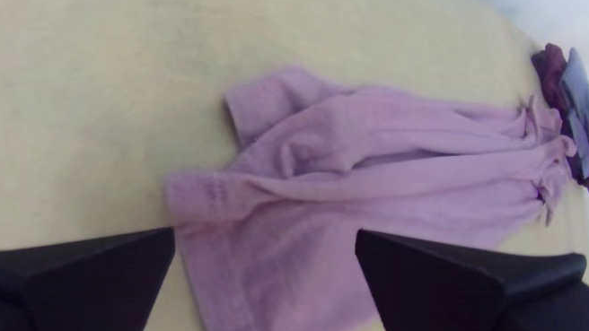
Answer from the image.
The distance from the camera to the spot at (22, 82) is 12.2 cm.
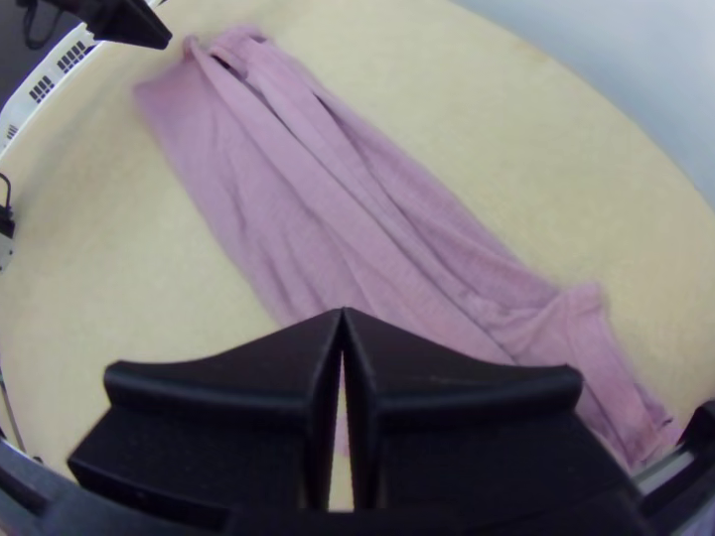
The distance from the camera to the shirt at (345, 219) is 24.0 cm.
